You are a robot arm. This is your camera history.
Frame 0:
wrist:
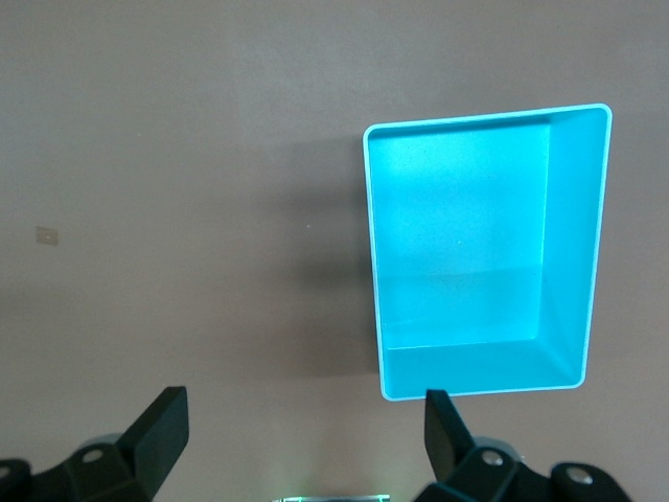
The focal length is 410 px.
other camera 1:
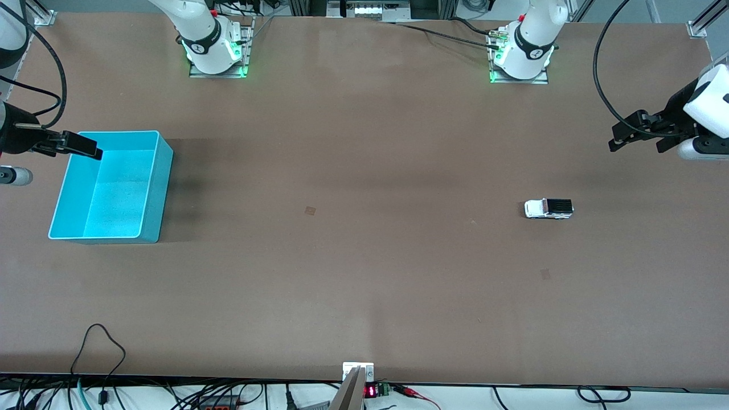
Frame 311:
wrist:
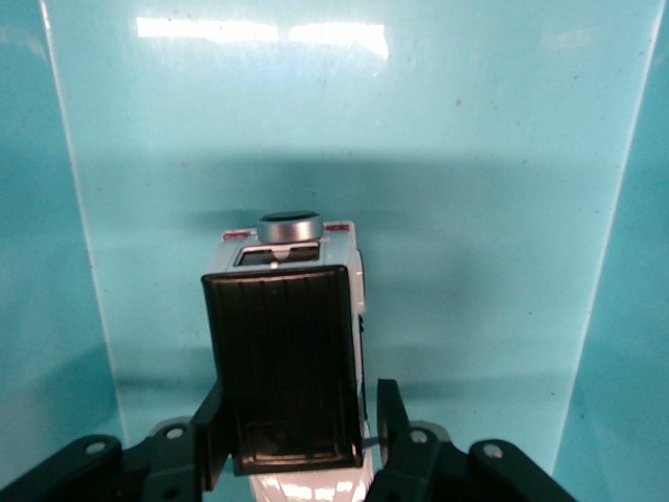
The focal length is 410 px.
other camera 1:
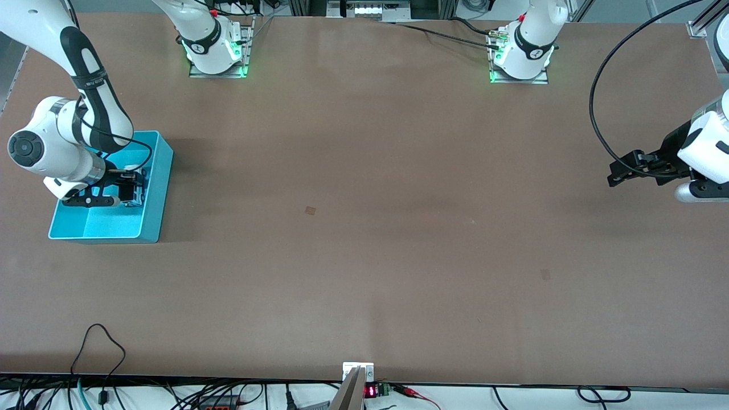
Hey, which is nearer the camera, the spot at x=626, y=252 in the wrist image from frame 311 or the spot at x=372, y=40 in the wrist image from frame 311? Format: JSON {"estimate": "spot at x=372, y=40 in the wrist image from frame 311"}
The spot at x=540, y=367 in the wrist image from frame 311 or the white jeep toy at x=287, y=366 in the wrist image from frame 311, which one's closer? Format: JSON {"estimate": "white jeep toy at x=287, y=366 in the wrist image from frame 311"}
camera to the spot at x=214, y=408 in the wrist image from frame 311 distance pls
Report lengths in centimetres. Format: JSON {"estimate_cm": 13.1}
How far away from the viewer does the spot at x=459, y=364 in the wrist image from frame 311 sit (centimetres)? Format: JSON {"estimate_cm": 18.9}
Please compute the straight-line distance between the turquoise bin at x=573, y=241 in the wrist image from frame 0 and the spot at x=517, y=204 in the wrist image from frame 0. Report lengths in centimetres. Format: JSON {"estimate_cm": 8.2}
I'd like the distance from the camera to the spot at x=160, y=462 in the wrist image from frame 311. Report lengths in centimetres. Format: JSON {"estimate_cm": 10.3}
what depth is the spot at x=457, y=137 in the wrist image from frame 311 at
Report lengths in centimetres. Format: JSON {"estimate_cm": 15.6}
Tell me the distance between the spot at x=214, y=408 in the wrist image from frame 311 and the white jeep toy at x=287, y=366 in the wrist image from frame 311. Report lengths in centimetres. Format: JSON {"estimate_cm": 2.9}
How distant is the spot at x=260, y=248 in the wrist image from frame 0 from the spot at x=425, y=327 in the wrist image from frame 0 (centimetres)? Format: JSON {"estimate_cm": 25.3}
